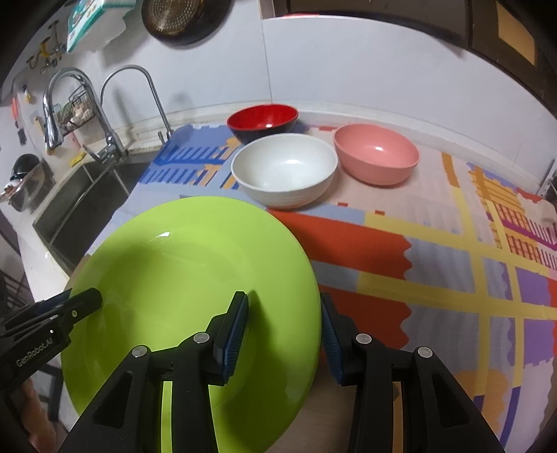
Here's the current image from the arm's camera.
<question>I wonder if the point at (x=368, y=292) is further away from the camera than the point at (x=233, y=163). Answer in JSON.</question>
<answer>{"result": false}</answer>
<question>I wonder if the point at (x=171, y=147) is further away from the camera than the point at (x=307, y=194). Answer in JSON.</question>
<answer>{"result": true}</answer>
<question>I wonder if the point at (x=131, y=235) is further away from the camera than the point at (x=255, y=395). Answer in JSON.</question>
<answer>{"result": true}</answer>
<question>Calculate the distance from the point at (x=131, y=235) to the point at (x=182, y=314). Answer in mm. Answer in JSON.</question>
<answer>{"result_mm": 91}</answer>
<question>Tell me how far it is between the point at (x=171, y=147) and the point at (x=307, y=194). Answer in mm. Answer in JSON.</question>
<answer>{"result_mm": 354}</answer>
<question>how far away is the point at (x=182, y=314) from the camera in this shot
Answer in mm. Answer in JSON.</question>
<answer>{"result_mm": 132}</answer>
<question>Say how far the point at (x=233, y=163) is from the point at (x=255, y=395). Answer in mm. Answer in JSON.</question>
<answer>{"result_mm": 236}</answer>
